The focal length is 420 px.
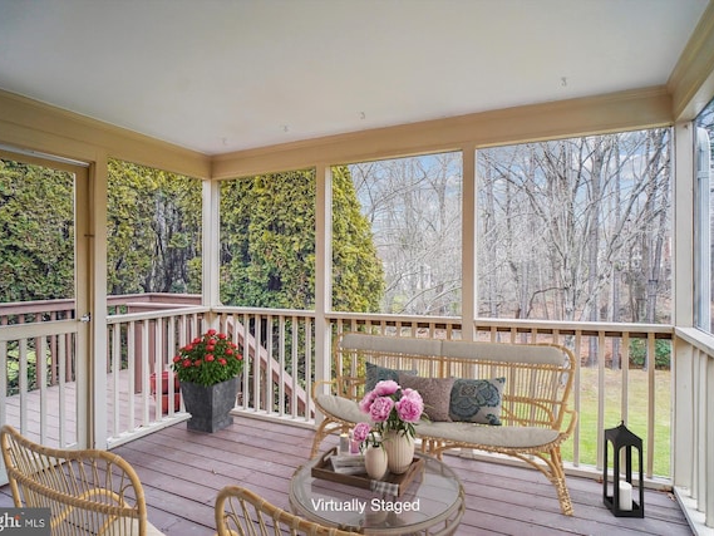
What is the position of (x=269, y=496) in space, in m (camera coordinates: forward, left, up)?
(2.65, 0.55, -1.43)

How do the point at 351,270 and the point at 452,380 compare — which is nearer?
the point at 452,380

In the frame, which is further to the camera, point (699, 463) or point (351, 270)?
point (351, 270)

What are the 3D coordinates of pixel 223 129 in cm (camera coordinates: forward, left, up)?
(360, 113, 117)

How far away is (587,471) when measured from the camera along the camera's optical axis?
2904mm

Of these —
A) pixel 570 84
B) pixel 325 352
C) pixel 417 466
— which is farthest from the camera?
pixel 325 352

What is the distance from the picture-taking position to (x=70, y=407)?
12.3 ft

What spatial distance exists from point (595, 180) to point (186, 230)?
3.75m

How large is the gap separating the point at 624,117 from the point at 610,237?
0.82m

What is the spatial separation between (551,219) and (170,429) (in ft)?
12.3

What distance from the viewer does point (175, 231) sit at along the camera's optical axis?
4.22 meters

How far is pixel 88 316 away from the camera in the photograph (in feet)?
11.0

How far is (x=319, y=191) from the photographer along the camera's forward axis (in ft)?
12.6

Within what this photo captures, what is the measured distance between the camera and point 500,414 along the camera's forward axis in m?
2.79

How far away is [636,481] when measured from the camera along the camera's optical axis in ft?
8.95

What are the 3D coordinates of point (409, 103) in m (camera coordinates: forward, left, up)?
(3.00, -0.38, 1.18)

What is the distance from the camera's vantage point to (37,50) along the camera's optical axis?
2.29 metres

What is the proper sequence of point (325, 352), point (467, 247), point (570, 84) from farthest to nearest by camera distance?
point (325, 352) → point (467, 247) → point (570, 84)

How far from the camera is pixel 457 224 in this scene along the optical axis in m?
3.47

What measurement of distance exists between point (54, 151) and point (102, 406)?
1985 millimetres

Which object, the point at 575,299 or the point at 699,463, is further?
the point at 575,299

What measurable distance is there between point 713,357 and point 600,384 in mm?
987

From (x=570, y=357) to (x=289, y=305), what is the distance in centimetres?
270
